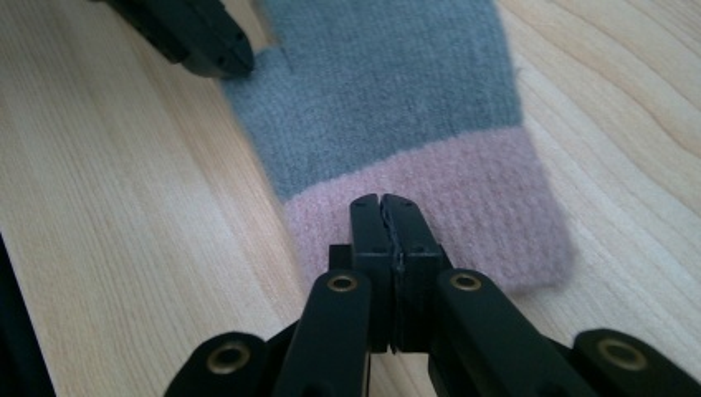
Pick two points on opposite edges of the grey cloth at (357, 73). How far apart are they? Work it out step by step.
Real span ≈ 10.3 cm
Edge pixels: (237, 113), (499, 27)
Span in the image = sqrt((499 - 237)^2 + (113 - 27)^2) = 276 px
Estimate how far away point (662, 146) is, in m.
0.120
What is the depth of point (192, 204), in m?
0.134
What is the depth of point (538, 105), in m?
0.128
